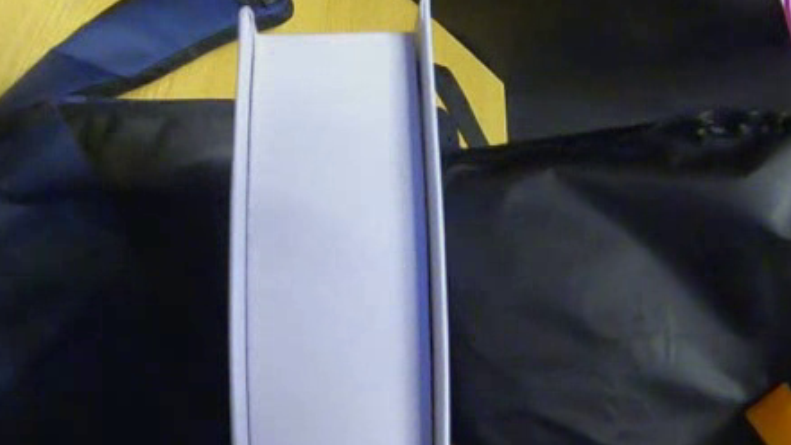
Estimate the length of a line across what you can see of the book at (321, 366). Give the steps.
Physical size ≈ 4.0 cm
Edges: (231, 369), (447, 363)
Size in pixels = √((447 - 231)² + (369 - 363)²) = 216 px
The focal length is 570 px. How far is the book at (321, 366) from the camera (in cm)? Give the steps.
Depth = focal length · physical size / size in pixels = 570 · 4.0 / 216 = 10.6 cm
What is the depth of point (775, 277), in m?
0.19
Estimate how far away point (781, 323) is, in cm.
19.1
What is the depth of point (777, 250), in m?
0.19
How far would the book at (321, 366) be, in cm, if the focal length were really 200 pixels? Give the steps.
Depth = focal length · physical size / size in pixels = 200 · 4.0 / 216 = 3.7 cm
